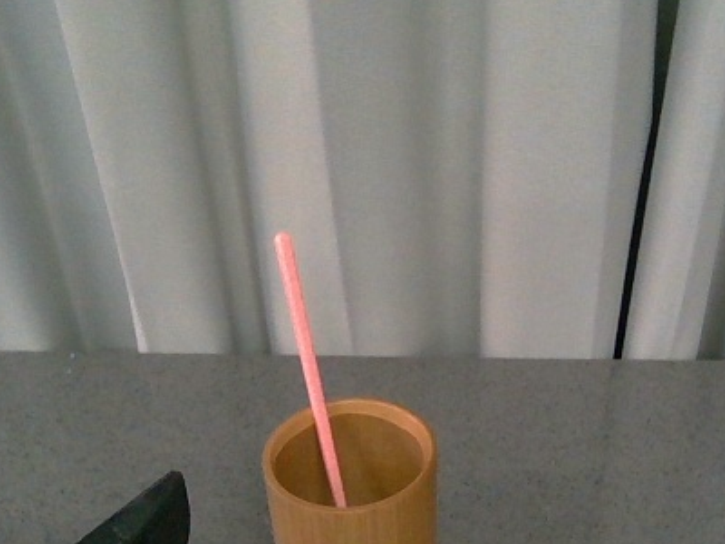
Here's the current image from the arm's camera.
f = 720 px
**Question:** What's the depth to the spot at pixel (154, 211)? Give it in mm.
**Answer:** approximately 606mm

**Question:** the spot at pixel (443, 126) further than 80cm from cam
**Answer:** no

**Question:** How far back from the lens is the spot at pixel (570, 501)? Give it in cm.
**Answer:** approximately 46.6cm

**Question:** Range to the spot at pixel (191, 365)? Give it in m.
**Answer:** approximately 0.649m

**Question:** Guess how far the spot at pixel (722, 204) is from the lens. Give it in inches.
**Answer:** approximately 22.1in

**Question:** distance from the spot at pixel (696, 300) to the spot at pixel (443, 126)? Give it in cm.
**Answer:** approximately 26.2cm

